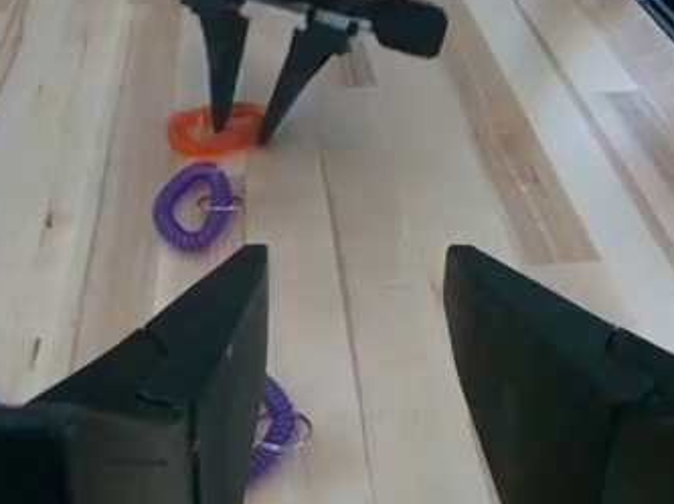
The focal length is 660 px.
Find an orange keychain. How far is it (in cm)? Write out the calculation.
Location: (191, 138)
Endpoints: (168, 137), (260, 126)
Size in pixels = sqrt((260 - 168)^2 + (137 - 126)^2) = 93 px
True size: about 5.6 cm
Depth = focal length * true size / size in pixels = 660 * 5.6 / 93 = 39.7 cm
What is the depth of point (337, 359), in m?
0.29
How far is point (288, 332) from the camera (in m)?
0.30
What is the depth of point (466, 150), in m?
0.39
